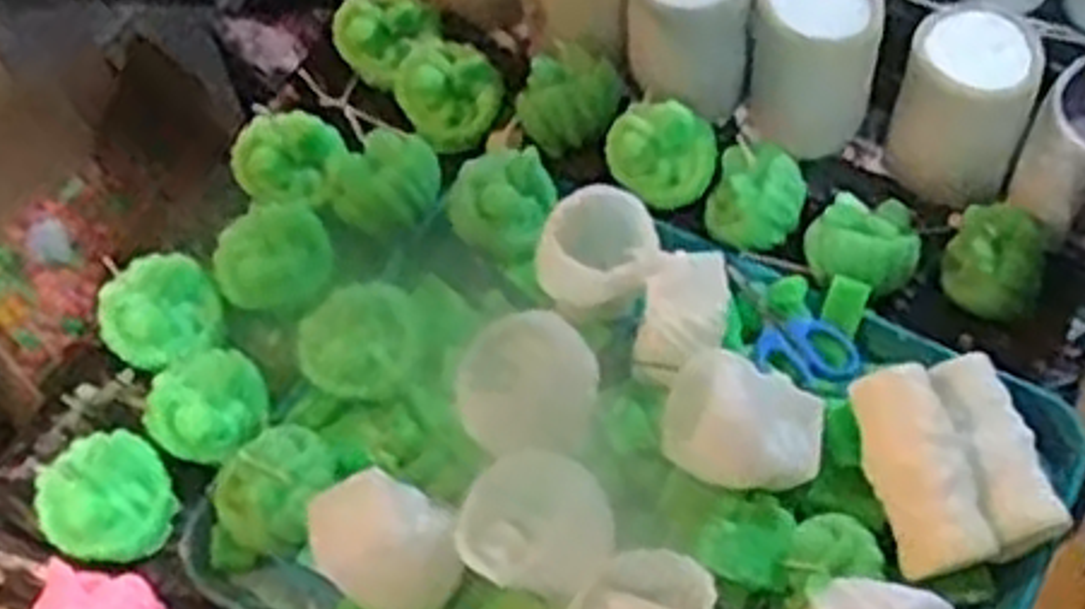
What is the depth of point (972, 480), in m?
0.749
